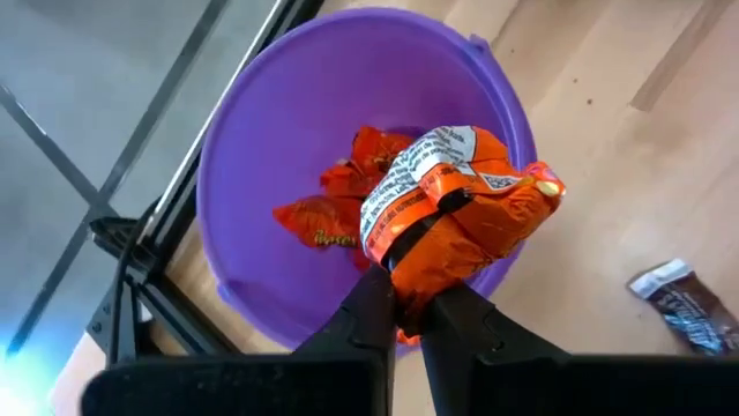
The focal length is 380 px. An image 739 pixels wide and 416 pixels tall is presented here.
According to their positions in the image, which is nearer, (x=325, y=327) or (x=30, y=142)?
(x=325, y=327)

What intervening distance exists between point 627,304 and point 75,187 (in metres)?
2.09

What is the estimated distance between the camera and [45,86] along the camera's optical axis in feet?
5.94

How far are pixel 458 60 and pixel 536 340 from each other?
12.1cm

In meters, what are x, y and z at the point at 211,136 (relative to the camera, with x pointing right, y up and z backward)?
(-0.076, 0.035, -0.177)

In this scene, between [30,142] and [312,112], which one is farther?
[30,142]

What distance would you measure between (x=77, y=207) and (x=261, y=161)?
1921 mm

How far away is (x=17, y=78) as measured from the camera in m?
1.88

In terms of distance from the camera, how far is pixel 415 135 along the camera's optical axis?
25.1 centimetres

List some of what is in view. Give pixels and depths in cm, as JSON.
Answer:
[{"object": "purple cup", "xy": [248, 127], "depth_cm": 18.9}]

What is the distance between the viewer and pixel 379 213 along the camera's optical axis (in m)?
0.10

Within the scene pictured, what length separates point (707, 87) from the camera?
0.21 metres

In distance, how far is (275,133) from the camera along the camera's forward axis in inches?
8.04

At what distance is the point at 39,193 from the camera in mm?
1752

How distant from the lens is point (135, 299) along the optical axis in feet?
1.02

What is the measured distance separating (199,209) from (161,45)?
176.8 cm

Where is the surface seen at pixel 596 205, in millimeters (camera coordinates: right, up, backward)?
(135, 4, -225)

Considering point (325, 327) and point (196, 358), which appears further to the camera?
point (325, 327)
